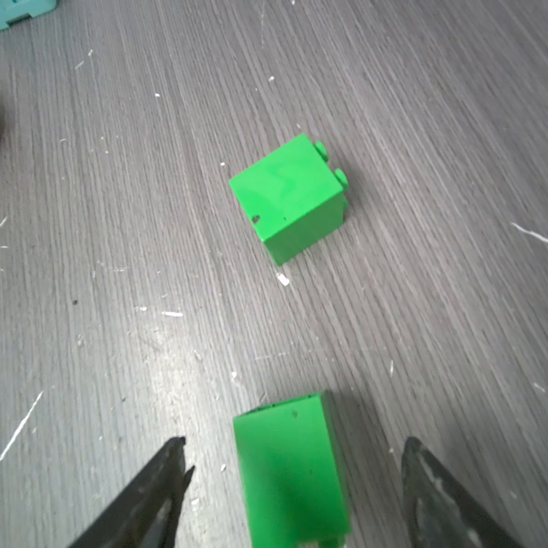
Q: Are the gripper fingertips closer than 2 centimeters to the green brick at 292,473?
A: Yes
